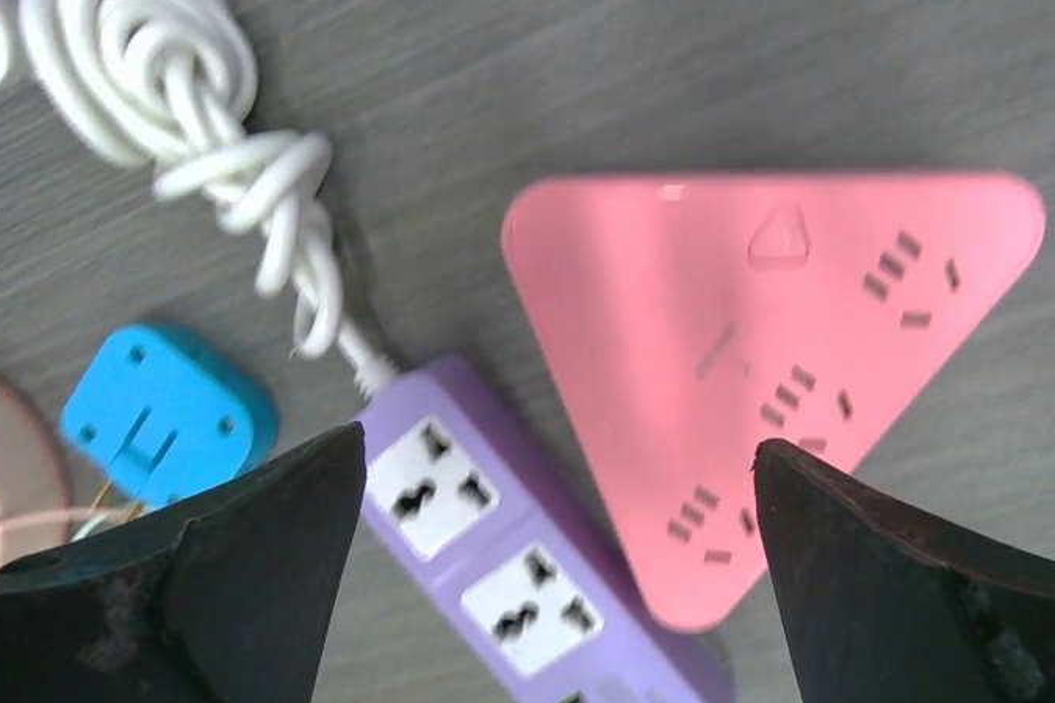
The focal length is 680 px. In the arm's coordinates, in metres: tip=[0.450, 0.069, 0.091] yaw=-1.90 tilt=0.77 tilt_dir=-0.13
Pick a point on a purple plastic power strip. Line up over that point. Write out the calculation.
Purple plastic power strip: at (481, 523)
Going straight down, the gripper lands at: (584, 419)
Gap right in the image ≈ -0.033 m
Gap up in the image ≈ -0.036 m
Image right, in the arm's axes = (cos(yaw), sin(yaw)) = (cos(-1.90), sin(-1.90)) = (-0.323, -0.946)
Image up, in the arm's axes = (-sin(yaw), cos(yaw)) = (0.946, -0.323)
Move = gap right × image right + gap up × image up = -0.033 × (-0.323, -0.946) + (-0.036) × (0.946, -0.323) = (-0.023, 0.043) m
New position = tip + move = (0.450, 0.069) + (-0.023, 0.043) = (0.427, 0.112) m
Distance to move = √((-0.023)² + 0.043²) = 0.049 m
Lined up already (within 0.02 m)? 0.049 ≥ 0.02, so no
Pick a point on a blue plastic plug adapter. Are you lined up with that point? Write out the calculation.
Blue plastic plug adapter: at (168, 418)
Going straight down, the gripper lands at: (584, 419)
Gap right in the image ≈ -0.151 m
Gap up in the image ≈ -0.010 m
Image right, in the arm's axes = (cos(yaw), sin(yaw)) = (cos(-1.90), sin(-1.90)) = (-0.323, -0.946)
Image up, in the arm's axes = (-sin(yaw), cos(yaw)) = (0.946, -0.323)
Move = gap right × image right + gap up × image up = -0.151 × (-0.323, -0.946) + (-0.010) × (0.946, -0.323) = (0.039, 0.146) m
New position = tip + move = (0.450, 0.069) + (0.039, 0.146) = (0.489, 0.215) m
Distance to move = √(0.039² + 0.146²) = 0.151 m
Lined up (within 0.02 m)? 0.151 ≥ 0.02, so no
